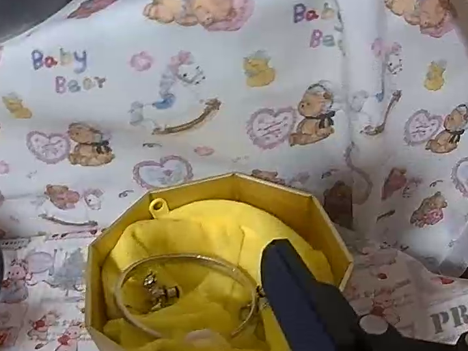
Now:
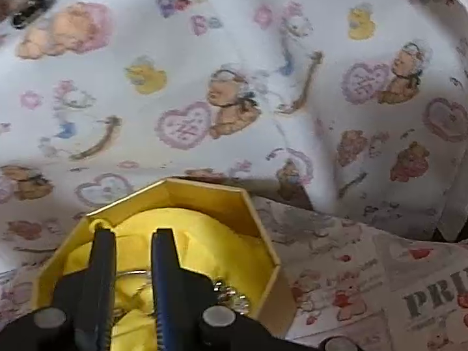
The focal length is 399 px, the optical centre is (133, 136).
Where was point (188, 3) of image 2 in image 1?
[315, 16]
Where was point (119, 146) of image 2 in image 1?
[205, 130]
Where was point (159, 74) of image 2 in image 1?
[269, 71]
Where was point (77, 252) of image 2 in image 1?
[133, 228]
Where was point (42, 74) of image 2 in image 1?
[164, 39]
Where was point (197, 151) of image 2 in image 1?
[272, 153]
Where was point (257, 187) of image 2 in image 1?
hidden
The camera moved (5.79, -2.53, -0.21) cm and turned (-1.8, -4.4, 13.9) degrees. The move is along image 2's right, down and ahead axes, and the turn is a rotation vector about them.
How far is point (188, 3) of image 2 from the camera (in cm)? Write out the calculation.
Match in image 1: (315, 16)
Lens distortion: too large to triangulate
Depth by eye: about 16.0 cm
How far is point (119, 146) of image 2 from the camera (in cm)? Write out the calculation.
Match in image 1: (205, 130)
Lens distortion: small
With the camera's turn undone = (205, 130) rotated by (1.8, 4.4, -13.9) degrees = (232, 96)
Parallax in x = 232 - 119 = 113 px
Pixels from centre = 232 - 133 = 99 px
Depth = (focal length * move right - pixels from centre * move ahead) / parallax = (399 * 5.79 - 99 * (-0.21)) / 113 = (2310.21 - (-20.79)) / 113 = 2331 / 113 = 20.6 cm
